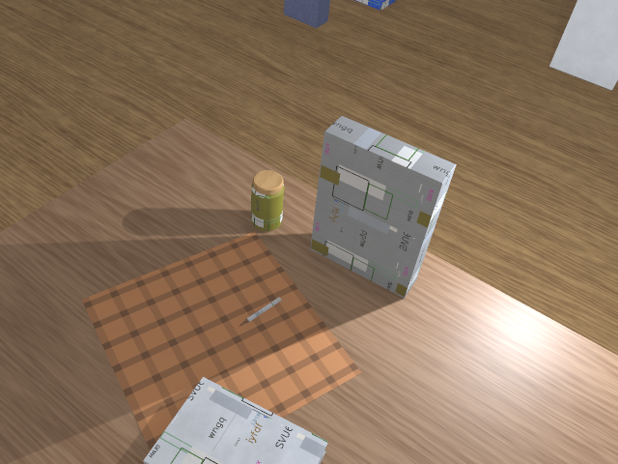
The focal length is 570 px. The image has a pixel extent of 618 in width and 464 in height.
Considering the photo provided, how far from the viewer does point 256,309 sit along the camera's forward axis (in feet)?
3.27

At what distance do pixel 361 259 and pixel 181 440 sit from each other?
43.8 centimetres

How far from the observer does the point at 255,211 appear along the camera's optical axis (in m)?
1.09

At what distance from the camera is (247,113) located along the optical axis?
2.52 metres

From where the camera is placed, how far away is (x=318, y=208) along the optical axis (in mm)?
1019

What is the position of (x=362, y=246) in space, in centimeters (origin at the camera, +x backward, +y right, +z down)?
(-101.5, 9.5, 2.5)

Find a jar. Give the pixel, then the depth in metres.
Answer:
(266, 200), 1.060 metres

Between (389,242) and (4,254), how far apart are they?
694 mm

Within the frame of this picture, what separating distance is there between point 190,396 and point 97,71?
2222mm

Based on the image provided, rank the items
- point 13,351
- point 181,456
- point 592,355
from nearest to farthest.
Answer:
point 181,456 → point 13,351 → point 592,355

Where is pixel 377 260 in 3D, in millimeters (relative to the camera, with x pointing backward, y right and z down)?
(-1017, 121, 51)

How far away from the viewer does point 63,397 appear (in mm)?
859

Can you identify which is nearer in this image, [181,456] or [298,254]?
[181,456]

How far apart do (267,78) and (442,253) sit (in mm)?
1260

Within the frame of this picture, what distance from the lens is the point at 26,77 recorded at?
257.4 cm

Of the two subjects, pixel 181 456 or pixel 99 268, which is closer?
pixel 181 456

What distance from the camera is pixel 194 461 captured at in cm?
77.7

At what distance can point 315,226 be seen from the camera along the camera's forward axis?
1054 mm

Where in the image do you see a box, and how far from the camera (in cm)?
[377,204], 93.4 cm
